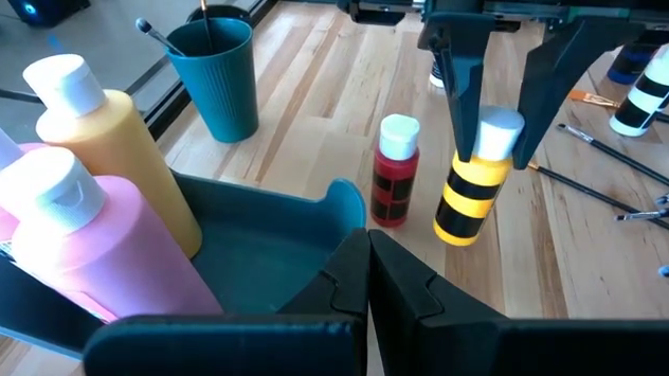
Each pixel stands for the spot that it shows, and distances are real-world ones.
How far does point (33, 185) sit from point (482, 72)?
0.199 m

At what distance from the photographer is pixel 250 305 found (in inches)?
9.97

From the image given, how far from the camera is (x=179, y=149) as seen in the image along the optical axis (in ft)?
1.233

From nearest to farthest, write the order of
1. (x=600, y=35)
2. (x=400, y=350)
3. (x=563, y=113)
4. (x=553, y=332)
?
(x=553, y=332) → (x=400, y=350) → (x=600, y=35) → (x=563, y=113)

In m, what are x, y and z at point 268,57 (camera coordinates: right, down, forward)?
(-0.097, -0.192, 0.506)

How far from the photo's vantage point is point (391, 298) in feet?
0.242

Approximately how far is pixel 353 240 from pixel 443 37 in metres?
0.139

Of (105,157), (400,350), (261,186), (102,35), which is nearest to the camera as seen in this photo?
(400,350)

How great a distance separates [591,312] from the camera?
0.801ft

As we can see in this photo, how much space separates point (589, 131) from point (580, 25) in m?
0.277

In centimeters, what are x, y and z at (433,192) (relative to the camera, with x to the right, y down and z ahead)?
(9.4, 0.4, 32.6)

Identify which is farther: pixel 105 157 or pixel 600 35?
pixel 105 157

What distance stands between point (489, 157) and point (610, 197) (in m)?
0.203

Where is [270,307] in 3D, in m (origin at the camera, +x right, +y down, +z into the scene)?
(-0.047, 0.088, 0.252)

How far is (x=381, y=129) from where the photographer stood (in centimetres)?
23.7

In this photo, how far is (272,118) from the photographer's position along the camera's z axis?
1.343 feet

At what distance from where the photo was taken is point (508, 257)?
0.276 meters

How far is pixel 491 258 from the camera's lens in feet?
0.906

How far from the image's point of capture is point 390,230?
0.299 metres

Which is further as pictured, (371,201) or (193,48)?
(193,48)

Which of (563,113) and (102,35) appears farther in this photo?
(102,35)

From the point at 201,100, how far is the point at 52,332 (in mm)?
220

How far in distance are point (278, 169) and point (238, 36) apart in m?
0.140
